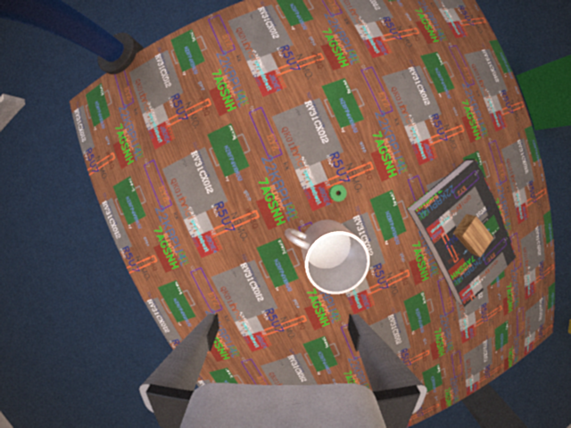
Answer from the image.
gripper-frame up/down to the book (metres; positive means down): -0.002
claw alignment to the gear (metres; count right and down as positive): [0.096, -0.043]
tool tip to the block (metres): 0.428
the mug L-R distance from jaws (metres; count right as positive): 0.086
